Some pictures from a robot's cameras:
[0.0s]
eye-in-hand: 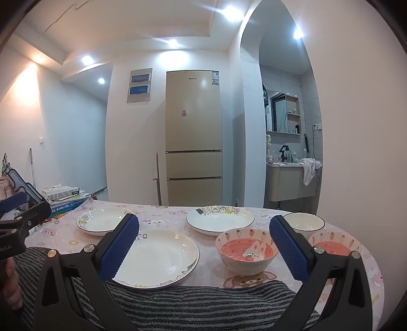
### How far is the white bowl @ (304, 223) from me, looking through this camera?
about 34cm

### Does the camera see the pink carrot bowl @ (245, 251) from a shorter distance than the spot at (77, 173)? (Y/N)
Y

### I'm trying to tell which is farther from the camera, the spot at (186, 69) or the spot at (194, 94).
the spot at (186, 69)

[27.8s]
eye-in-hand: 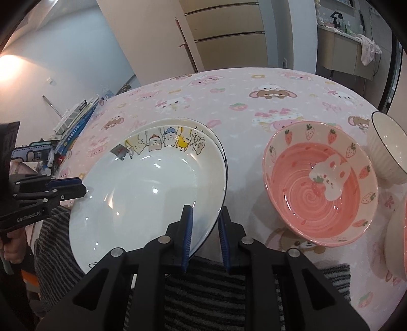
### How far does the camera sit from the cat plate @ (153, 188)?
about 18cm

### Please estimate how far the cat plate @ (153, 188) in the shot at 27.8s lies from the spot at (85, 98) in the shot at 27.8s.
about 290cm

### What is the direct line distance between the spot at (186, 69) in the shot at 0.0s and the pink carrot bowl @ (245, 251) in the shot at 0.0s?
about 215cm

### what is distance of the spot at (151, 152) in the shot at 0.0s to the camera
about 183cm

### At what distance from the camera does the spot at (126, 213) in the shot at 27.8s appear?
about 17cm

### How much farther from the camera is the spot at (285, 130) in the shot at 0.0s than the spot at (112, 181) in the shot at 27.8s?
176cm

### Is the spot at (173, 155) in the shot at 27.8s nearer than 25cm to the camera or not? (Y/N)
Y

